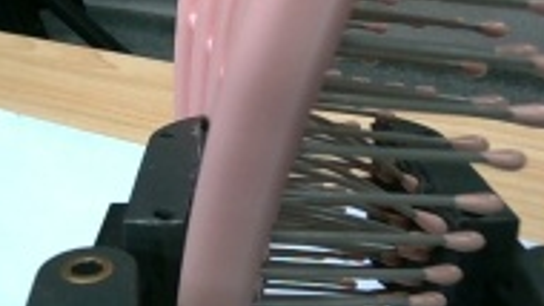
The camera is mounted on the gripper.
Input: Depth ordering question: pixel <462, 298> in front of pixel <15, 27> relative to the camera? Answer yes or no.
Output: yes
Input: Is pixel <12, 227> less than 60 centimeters out from the lens? Answer yes or no.
Output: yes
Input: What's the depth of pixel <18, 295> in this frame?
Output: 28.5 centimeters
